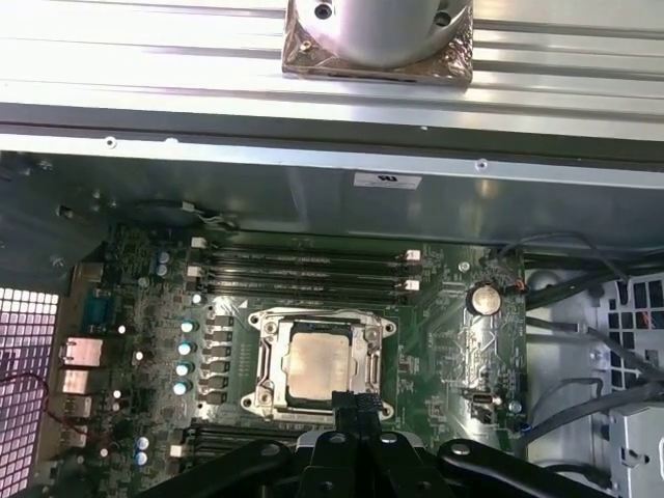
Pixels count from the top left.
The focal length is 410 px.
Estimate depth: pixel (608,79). About 13.9 in.
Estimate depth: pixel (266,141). About 6.0 in.
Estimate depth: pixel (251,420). About 11.0 in.
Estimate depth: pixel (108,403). About 11.0 in.
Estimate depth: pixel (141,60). About 14.0 in.
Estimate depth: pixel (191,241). About 11.9 in.
